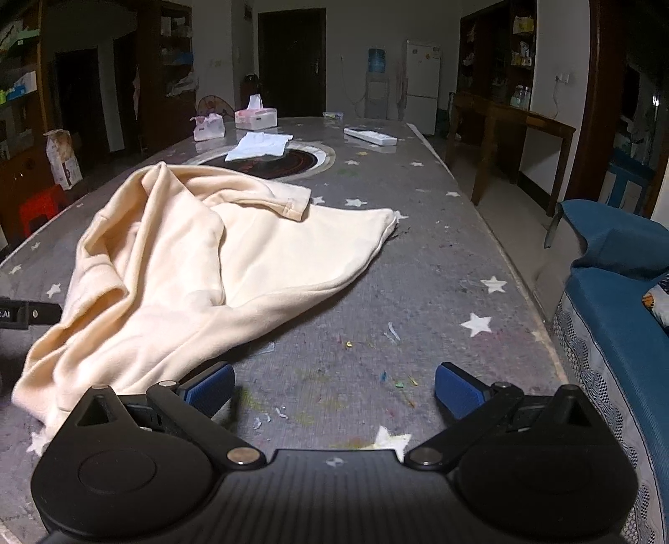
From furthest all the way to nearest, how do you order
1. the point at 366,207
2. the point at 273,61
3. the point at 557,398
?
the point at 273,61 → the point at 366,207 → the point at 557,398

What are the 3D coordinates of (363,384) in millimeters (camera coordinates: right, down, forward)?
(16, 52, 164)

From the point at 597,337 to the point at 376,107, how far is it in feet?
14.754

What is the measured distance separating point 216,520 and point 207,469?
0.013 m

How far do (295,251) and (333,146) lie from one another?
0.423 metres

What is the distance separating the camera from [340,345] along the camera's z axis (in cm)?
18.6

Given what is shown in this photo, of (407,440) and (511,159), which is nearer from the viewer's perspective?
(407,440)

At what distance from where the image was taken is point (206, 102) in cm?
339.2

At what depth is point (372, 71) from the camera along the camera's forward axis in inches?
148.55

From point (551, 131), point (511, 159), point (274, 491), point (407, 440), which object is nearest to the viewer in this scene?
point (274, 491)

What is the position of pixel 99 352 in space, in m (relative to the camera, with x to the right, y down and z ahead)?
(-0.139, 0.037, 0.143)

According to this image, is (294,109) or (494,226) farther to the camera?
(294,109)

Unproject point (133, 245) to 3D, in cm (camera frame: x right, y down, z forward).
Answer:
(-15.8, -3.5, 20.7)

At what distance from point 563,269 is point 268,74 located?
15.599 feet

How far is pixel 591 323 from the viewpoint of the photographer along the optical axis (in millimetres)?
671

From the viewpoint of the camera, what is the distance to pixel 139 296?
0.191 meters

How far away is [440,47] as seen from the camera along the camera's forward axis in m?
3.215

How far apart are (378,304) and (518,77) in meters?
3.538

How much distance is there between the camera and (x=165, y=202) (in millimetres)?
251

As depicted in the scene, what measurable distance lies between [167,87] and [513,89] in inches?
157.28

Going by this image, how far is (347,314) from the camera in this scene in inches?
8.16

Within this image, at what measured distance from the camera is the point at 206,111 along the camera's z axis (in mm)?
3444

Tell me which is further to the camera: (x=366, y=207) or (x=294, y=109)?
(x=294, y=109)
